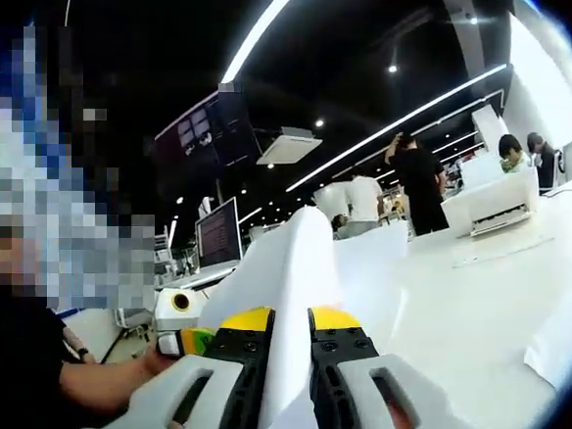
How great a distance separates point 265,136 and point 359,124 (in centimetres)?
193.5

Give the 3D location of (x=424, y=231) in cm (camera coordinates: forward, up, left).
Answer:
(159.7, -15.6, -127.7)

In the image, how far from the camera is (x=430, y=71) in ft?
7.17

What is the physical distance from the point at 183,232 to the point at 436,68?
6.65 m

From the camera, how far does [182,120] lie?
77.0cm

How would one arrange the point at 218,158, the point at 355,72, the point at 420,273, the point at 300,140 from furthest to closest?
the point at 300,140 > the point at 355,72 > the point at 218,158 > the point at 420,273

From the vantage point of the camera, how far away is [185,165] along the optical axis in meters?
0.80

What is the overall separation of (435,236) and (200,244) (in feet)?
3.51

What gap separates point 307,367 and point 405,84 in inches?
155.07

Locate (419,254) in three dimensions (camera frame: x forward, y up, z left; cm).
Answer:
(60.2, -13.8, -46.5)

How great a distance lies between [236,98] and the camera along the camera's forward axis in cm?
70.4

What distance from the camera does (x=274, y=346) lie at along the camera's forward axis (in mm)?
76

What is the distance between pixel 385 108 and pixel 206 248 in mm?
3926

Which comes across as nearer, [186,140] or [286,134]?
[186,140]

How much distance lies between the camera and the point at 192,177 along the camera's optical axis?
808mm

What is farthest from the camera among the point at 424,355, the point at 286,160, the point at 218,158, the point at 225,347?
the point at 286,160

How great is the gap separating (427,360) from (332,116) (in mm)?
3718

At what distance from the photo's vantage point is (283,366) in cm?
6.6

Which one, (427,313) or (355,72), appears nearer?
(427,313)

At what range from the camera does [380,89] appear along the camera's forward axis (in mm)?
2708

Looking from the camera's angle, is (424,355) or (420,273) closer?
(424,355)

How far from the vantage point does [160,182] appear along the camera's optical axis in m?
0.85

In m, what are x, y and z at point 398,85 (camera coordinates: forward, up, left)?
(2.604, 2.179, -1.875)
